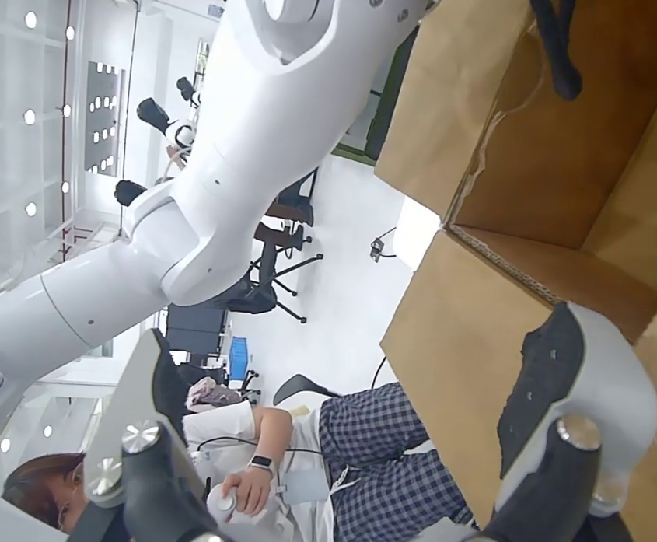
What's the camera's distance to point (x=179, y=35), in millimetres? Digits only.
5415

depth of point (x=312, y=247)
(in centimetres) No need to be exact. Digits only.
313

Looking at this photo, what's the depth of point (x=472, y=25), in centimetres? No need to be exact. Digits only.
28

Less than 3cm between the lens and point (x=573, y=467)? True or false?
False

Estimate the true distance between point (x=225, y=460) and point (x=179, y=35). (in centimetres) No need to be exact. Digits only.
609

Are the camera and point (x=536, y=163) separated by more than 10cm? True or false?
True

